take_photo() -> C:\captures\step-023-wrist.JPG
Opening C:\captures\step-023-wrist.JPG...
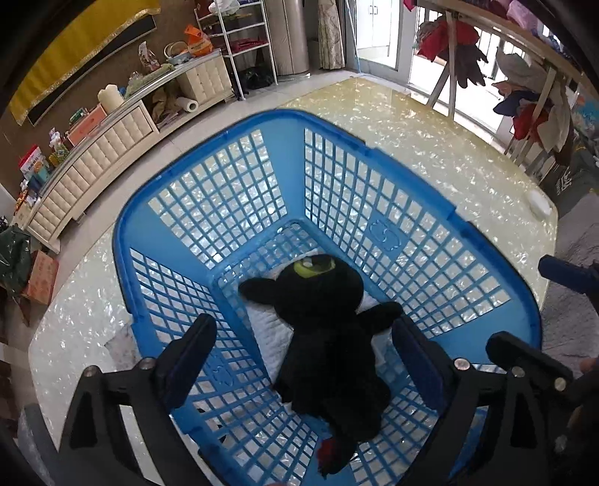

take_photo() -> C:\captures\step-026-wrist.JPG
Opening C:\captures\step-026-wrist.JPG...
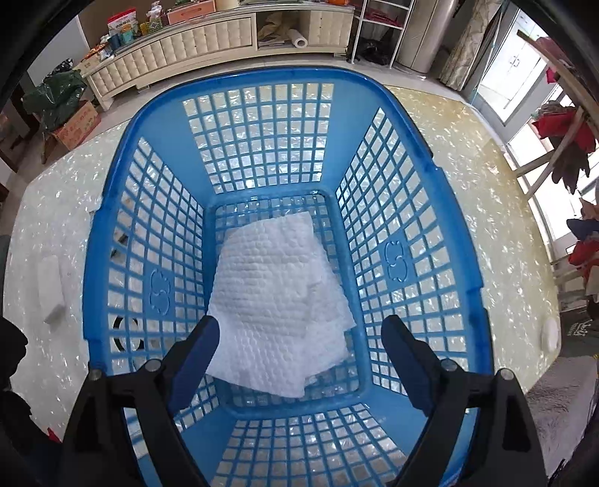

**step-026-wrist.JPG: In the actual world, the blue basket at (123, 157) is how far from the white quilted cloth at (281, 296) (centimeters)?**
13.1 cm

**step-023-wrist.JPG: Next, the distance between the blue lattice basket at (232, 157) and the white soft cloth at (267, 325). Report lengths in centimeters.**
14.0 cm

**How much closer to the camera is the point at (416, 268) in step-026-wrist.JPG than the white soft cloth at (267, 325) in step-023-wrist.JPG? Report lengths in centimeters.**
6.0 cm

